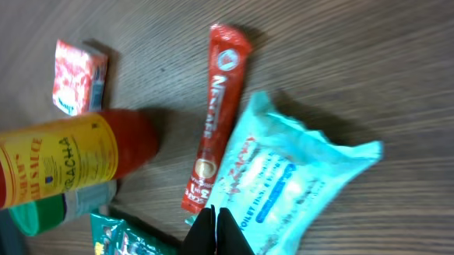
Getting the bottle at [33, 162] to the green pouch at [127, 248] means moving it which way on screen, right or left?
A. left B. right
B
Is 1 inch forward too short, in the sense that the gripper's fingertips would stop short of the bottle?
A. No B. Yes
B
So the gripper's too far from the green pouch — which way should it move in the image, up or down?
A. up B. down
B
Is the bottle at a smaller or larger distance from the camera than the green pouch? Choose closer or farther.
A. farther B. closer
B
